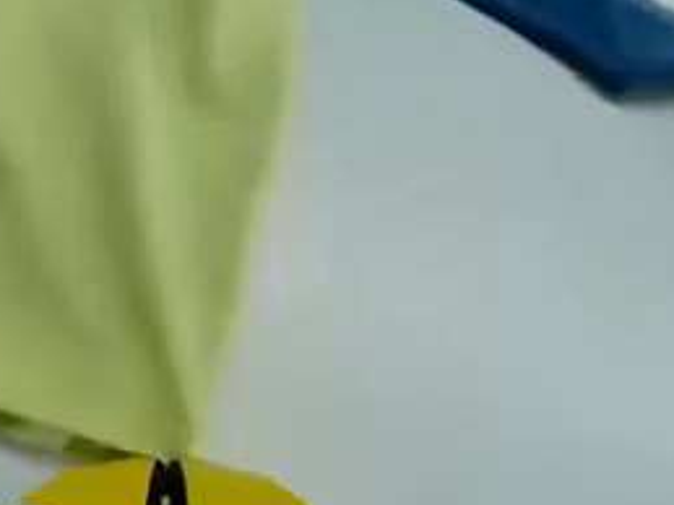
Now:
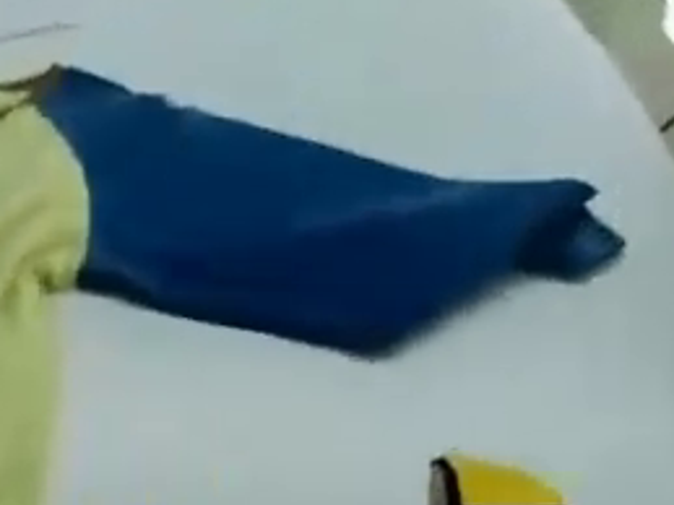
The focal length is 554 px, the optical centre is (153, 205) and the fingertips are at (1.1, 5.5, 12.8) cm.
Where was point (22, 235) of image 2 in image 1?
out of view
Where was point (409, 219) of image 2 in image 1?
[616, 2]
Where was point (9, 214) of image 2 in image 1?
out of view
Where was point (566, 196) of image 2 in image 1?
out of view
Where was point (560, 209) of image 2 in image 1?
out of view
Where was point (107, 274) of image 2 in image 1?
out of view
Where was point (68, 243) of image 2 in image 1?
out of view
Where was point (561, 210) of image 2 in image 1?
out of view
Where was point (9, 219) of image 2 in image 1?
out of view
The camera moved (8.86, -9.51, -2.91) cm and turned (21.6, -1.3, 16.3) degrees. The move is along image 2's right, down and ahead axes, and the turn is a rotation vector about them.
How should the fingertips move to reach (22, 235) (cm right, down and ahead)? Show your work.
In image 1: out of view, so can't triangulate
Depth ≈ 29.7 cm
Right of the camera ≈ -7.2 cm
Down from the camera ≈ 1.7 cm
From the fingertips = (right, down, depth) - fingertips = (-7.2, 1.7, 29.7) - (1.1, 5.5, 12.8) = (-8.3, -3.8, 16.9) cm
Between the fingers? no
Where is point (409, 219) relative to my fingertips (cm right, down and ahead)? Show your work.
In image 1: (616, 2)
Lens distortion: too large to triangulate
Depth ≈ 24.5 cm
Right of the camera ≈ 12.3 cm
Down from the camera ≈ 0.7 cm
From the fingertips = (right, down, depth) - fingertips = (12.3, 0.7, 24.5) - (1.1, 5.5, 12.8) = (11.2, -4.8, 11.7) cm
Between the fingers? no
